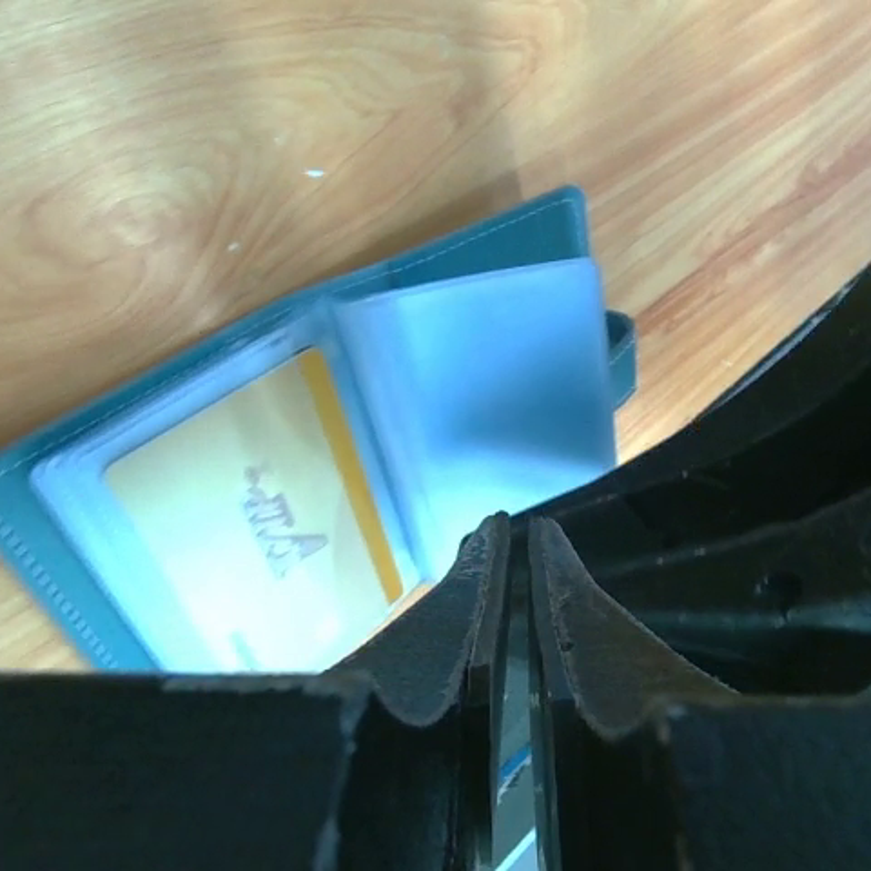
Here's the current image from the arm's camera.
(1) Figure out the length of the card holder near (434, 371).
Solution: 14.3 cm
